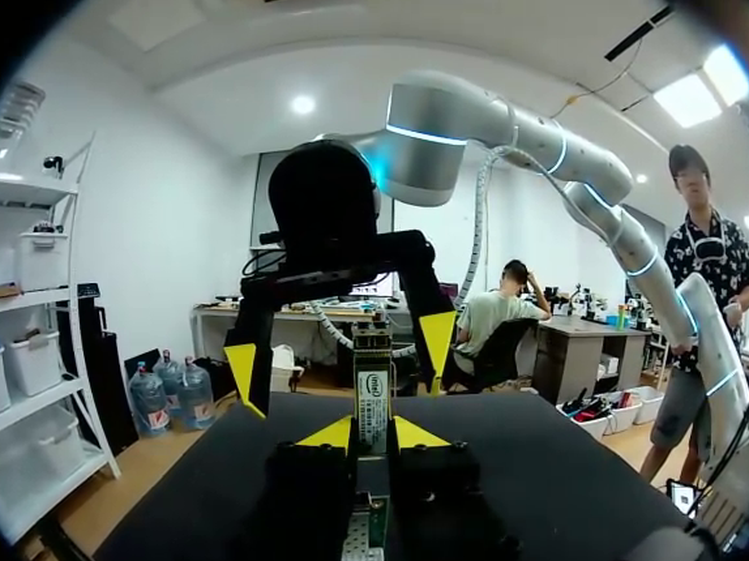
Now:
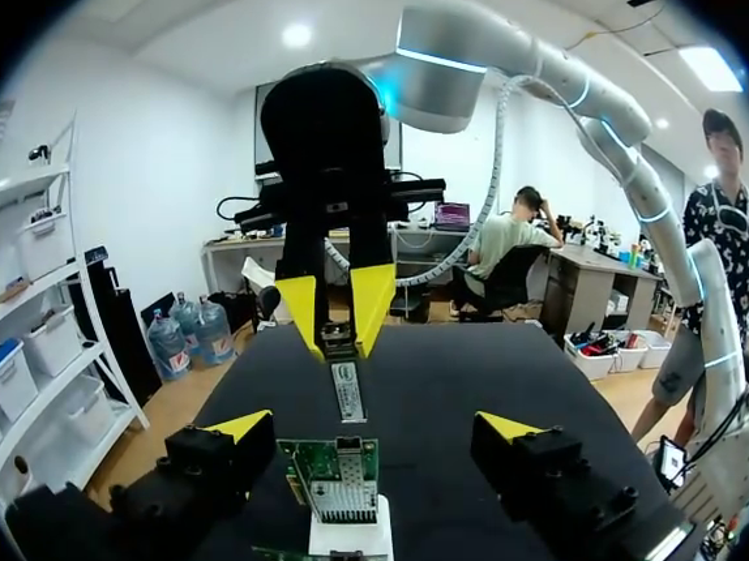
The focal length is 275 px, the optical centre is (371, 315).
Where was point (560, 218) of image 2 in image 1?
[547, 290]
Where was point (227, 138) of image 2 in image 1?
[229, 204]
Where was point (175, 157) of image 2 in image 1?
[176, 212]
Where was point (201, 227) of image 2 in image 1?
[195, 289]
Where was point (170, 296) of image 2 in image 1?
[155, 352]
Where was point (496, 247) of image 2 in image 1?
[485, 323]
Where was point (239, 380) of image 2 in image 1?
[220, 439]
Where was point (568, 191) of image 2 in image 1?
[553, 262]
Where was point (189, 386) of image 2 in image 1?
[166, 446]
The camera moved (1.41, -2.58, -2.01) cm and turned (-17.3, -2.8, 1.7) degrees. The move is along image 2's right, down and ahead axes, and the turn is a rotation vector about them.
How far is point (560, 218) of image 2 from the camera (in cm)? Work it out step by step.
Match in image 1: (547, 290)
Lens distortion: too large to triangulate
Estimated depth ≈ 163.1 cm
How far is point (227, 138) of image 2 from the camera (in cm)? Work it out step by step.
Match in image 1: (229, 204)
Lens distortion: too large to triangulate
Estimated depth ≈ 233.8 cm
